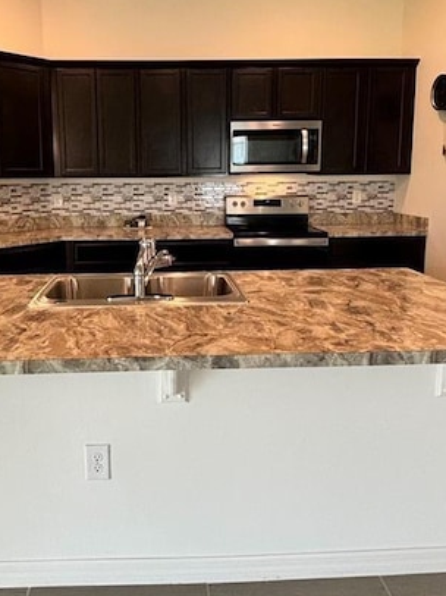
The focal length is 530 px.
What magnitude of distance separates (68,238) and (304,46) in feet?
8.62

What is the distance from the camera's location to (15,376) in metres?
1.72

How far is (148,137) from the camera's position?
430 centimetres

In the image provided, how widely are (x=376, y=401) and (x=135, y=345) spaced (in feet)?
2.86

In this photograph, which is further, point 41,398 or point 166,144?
point 166,144

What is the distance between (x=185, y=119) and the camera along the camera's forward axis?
429 cm

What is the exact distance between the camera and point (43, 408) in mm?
1758

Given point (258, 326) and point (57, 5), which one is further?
point (57, 5)

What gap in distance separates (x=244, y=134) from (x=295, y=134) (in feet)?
1.41

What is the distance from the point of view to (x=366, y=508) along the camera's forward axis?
197 centimetres

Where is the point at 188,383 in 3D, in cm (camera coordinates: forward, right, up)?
(180, -12, -27)

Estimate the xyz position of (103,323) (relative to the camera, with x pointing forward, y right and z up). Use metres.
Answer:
(1.69, -0.39, -0.07)

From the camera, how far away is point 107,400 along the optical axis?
1786mm

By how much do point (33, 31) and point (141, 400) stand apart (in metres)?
3.76

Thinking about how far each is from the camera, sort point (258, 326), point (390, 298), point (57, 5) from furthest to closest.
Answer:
point (57, 5) > point (390, 298) > point (258, 326)

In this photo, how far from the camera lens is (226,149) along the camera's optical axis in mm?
4373

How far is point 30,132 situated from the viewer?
4052mm

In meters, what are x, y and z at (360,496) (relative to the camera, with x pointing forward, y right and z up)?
(1.96, 0.45, -0.66)

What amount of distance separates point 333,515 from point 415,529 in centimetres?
29

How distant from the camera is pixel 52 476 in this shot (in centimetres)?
181

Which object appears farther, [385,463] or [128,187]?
[128,187]

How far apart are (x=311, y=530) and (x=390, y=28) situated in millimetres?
4224

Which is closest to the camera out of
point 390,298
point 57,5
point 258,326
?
point 258,326
